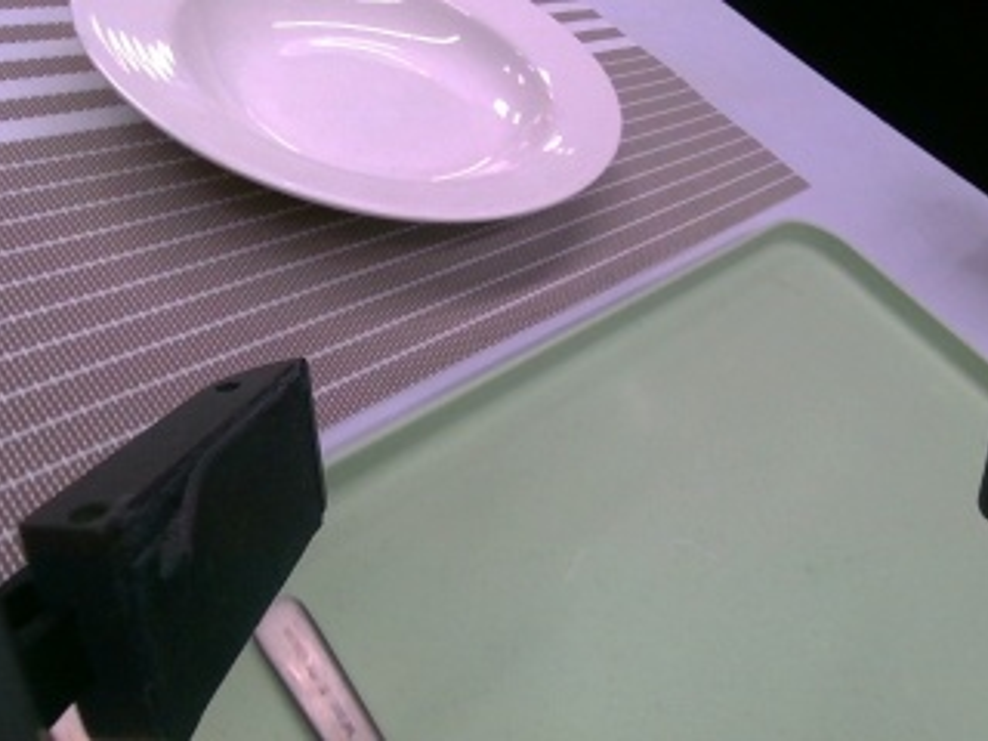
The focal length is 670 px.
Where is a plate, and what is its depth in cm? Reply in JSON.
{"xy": [399, 109], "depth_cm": 30.3}
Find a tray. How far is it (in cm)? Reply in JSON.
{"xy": [665, 548], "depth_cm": 21.5}
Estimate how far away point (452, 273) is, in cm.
26.1
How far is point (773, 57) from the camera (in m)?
0.521
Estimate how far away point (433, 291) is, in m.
0.251
